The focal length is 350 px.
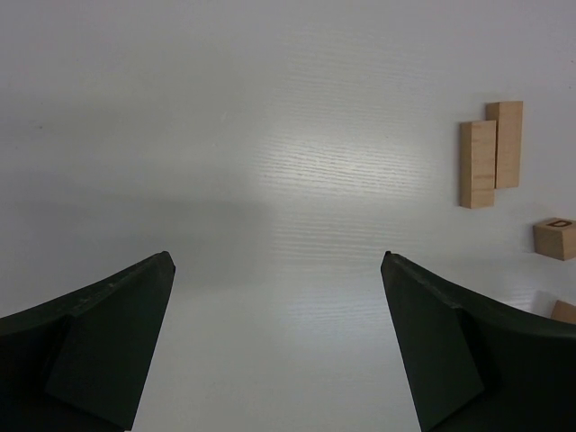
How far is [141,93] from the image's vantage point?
0.25 m

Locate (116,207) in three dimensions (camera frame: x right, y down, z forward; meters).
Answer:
(-0.128, -0.007, 0.257)

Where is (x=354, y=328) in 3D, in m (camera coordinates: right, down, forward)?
(0.056, 0.101, 0.315)

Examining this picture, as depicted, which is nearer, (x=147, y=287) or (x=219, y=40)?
(x=147, y=287)

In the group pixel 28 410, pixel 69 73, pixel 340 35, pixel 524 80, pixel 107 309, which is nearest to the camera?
pixel 28 410

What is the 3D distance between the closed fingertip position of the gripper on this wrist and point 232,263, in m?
0.14

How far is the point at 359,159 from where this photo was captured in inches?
11.46

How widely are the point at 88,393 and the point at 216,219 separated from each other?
0.19 m

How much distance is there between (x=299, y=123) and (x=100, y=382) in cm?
22.3

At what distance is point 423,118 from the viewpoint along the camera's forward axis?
298mm

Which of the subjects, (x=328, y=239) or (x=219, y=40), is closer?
(x=219, y=40)

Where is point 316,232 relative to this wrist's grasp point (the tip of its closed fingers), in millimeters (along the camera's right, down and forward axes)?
(27, -5, 144)

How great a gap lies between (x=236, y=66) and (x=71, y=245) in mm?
178

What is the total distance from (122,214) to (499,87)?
1.087 ft

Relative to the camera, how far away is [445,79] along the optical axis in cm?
29.6

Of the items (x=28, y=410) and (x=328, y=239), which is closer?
(x=28, y=410)

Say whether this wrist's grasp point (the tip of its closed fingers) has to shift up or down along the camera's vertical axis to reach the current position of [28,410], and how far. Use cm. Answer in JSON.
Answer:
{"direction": "down", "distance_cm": 2.1}

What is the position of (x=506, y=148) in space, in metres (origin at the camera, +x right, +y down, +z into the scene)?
(0.188, -0.059, 0.305)

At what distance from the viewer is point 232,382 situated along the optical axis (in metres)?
0.30

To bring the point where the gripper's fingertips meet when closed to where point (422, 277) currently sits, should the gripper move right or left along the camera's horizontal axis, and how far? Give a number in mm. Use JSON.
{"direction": "right", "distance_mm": 48}

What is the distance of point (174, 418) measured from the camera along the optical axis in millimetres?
292

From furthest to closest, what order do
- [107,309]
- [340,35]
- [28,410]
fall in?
1. [340,35]
2. [107,309]
3. [28,410]

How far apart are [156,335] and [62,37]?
0.714ft

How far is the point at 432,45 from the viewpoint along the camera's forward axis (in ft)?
0.95

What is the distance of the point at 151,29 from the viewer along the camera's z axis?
0.24 meters

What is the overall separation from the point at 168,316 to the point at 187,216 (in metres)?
0.08

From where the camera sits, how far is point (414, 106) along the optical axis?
294 millimetres
